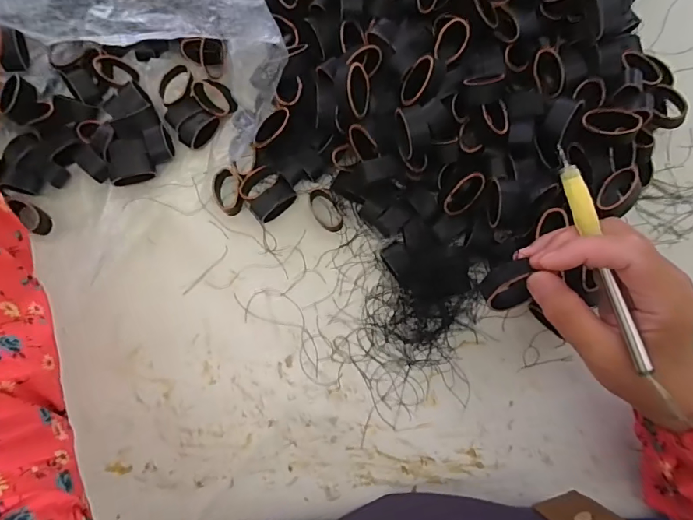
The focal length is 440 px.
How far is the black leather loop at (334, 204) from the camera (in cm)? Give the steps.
Edges: (316, 189), (335, 232)
Actual size ~ 4.2 cm
Size in the image = sqrt((335 - 316)**2 + (232 - 189)**2) = 47 px
Distance from the camera = focal length * actual size / size in the image = 440 * 4.2 / 47 = 39.3 cm
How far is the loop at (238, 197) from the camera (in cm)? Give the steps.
Edges: (227, 168), (230, 216)
Actual size ~ 4.4 cm
Size in the image = sqrt((230 - 227)**2 + (216 - 168)**2) = 48 px
Distance from the camera = focal length * actual size / size in the image = 440 * 4.4 / 48 = 40.3 cm
